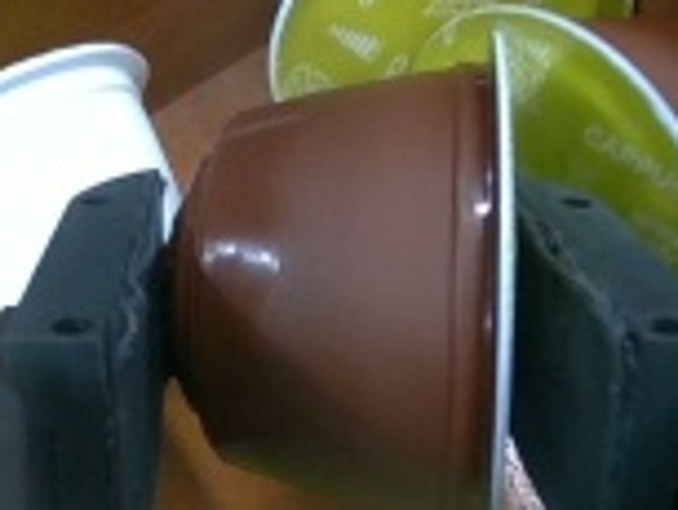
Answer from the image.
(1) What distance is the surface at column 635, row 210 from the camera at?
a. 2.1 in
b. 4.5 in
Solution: b
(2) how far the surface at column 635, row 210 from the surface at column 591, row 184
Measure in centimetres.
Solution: 0.6 cm.
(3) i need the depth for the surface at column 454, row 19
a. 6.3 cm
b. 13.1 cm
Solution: b
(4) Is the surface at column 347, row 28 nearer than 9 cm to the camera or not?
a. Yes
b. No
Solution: b
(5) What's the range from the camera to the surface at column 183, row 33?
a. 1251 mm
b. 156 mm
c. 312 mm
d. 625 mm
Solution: b
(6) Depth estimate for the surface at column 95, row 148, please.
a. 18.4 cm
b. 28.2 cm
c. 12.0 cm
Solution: c
